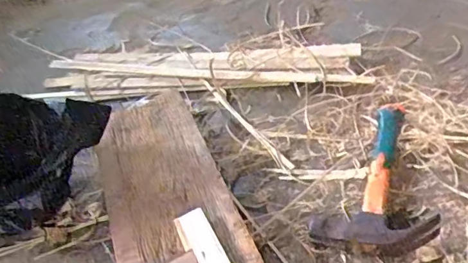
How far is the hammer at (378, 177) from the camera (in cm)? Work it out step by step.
Opposite edges: (386, 103), (385, 249)
True size parallel to the image plane ≈ 14.9 cm
Apparent size = sqrt((386 - 385)^2 + (249 - 103)^2) = 146 px
Focal length ≈ 490 px
Distance from the camera = focal length * true size / apparent size = 490 * 14.9 / 146 = 50.0 cm
